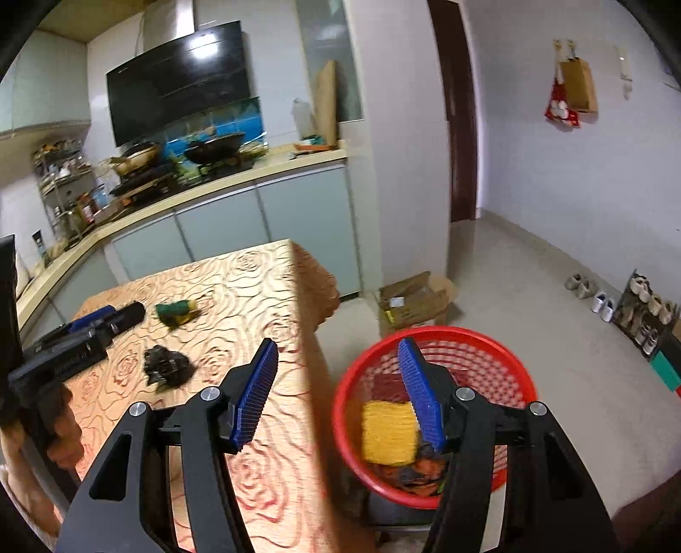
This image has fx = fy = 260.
Prompt: I wonder if the yellow sponge at 390,432 is further away from the camera than the spot at 334,209. Yes or no?
Response: no

Prompt: Find the distance between the crumpled black scrap at 166,365 and the camera. [m] Just the number.
Response: 0.243

Prompt: For the spot at 182,189 and the red basket at 507,362, whose distance to the camera is larger?
Response: spot at 182,189

Prompt: Let me check the distance from the crumpled black scrap at 166,365 to the yellow sponge at 390,432. [m] Just the number.
Response: 0.261

Prompt: Guess how far the spot at 407,115 is from the lens. [m] Just the number.
Response: 0.726

Prompt: What is the true 3D distance from the red basket at 507,362 to the spot at 413,279, in m? Just the number.
Response: 0.858

Prompt: Give me the depth of the spot at 314,265. [m] Just the number.
Response: 0.617

